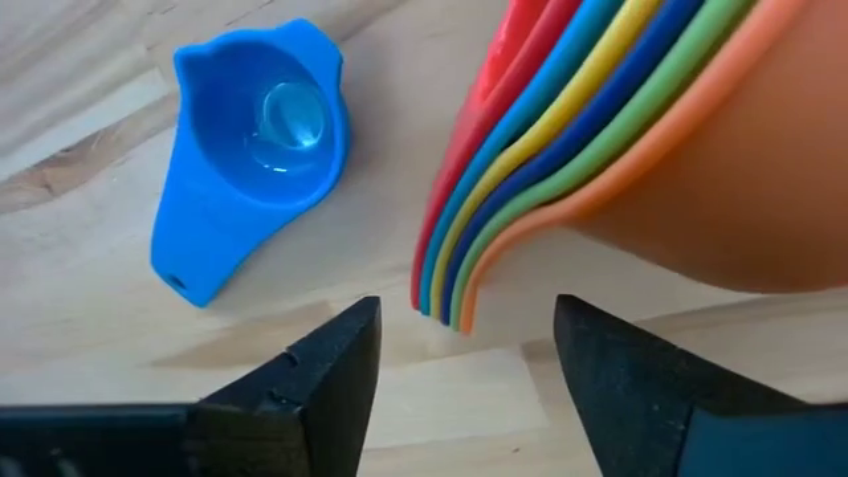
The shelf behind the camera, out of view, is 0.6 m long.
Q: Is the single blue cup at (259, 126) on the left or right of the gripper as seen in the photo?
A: Left for the single blue cup at (259, 126).
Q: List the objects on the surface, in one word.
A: Cups
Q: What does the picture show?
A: A gripper is above a wooden surface holding a small blue cup and a nested stack of colourful cups with handles.
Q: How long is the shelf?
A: The shelf is 0.6 m long.
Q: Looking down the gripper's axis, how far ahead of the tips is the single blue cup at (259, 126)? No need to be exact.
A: 0.05 meters in the pointing direction.
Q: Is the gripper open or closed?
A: It is open
